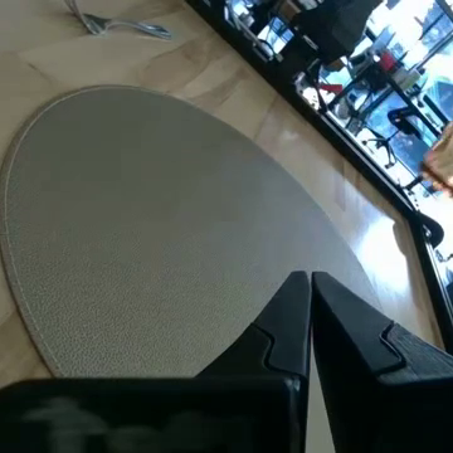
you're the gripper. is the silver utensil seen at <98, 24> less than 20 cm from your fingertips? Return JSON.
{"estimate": false}
